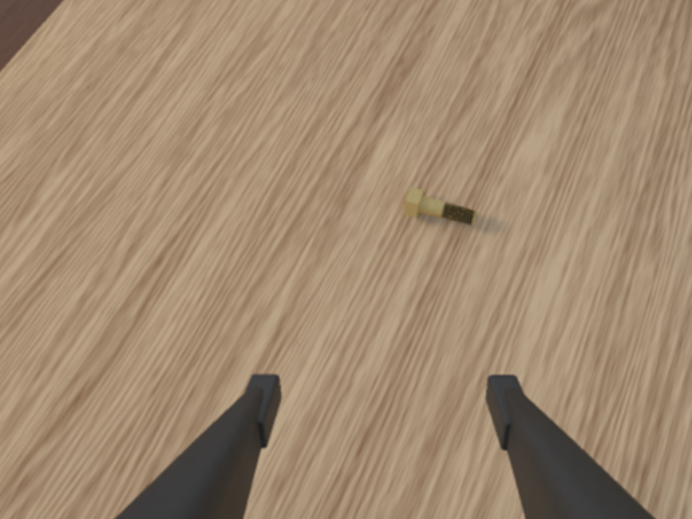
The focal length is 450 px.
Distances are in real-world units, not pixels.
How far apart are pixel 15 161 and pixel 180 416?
284mm

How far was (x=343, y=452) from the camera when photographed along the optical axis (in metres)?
0.263

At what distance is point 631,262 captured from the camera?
0.271 metres

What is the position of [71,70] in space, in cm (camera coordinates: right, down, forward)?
(-25.7, -17.8, 44.0)

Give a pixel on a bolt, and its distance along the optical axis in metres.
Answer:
(437, 208), 0.295 metres

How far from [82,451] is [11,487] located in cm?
4.9

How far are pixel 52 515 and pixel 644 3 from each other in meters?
0.548

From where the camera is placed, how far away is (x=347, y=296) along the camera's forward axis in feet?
0.983

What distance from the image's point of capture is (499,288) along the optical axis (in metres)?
0.281

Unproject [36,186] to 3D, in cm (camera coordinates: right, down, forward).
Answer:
(-25.7, -6.1, 39.1)

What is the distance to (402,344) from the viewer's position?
0.919ft

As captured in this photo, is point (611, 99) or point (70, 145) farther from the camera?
point (70, 145)

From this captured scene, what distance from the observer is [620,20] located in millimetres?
340

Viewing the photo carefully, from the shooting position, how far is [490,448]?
248mm

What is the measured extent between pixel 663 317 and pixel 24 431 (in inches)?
16.16

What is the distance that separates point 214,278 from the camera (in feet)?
1.064
